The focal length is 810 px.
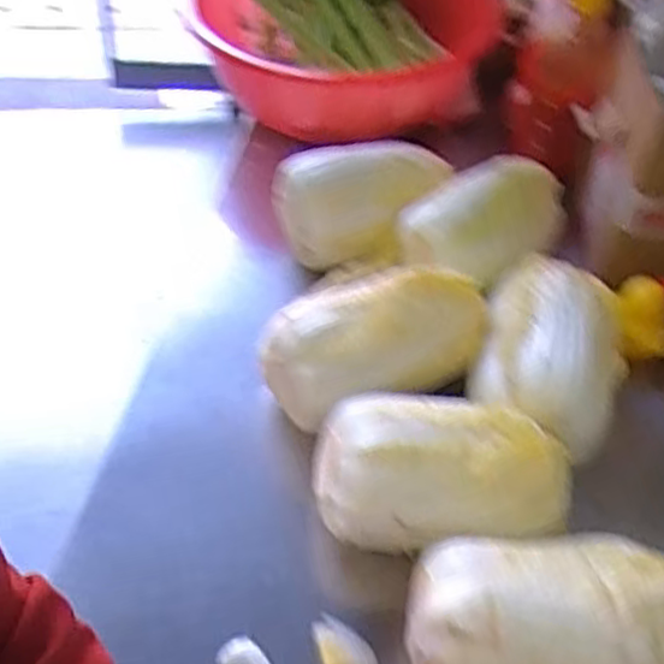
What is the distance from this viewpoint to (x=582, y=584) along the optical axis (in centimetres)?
47.2

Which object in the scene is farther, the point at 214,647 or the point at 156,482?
the point at 156,482

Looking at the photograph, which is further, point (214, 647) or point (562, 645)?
point (214, 647)

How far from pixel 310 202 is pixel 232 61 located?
21.5 centimetres

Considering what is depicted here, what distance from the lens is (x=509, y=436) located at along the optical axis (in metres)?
0.541

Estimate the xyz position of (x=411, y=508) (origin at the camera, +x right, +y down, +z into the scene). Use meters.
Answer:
(0.052, 0.115, 0.530)

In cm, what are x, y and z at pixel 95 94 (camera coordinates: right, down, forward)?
(-60.4, -60.7, 208.3)

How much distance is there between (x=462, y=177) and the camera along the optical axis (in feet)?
2.382

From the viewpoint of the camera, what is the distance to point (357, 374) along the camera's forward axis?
599mm

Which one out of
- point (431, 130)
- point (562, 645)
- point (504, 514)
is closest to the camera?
point (562, 645)

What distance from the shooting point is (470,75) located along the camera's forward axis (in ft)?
2.929

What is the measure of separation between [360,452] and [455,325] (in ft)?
0.480

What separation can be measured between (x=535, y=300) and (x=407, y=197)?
16.6 cm

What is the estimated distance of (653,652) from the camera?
0.452 meters

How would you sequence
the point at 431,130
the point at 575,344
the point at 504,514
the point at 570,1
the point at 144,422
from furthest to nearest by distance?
the point at 431,130 → the point at 570,1 → the point at 144,422 → the point at 575,344 → the point at 504,514

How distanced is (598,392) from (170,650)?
34.5 cm

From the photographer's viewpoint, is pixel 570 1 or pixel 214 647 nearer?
pixel 214 647

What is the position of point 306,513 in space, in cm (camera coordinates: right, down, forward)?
(-1.9, 13.4, 60.4)

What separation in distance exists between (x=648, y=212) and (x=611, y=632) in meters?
0.382

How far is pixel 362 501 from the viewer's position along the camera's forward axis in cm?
52.8

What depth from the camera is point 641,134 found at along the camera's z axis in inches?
27.09

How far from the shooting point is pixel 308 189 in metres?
0.731

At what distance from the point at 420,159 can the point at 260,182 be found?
9.30 inches
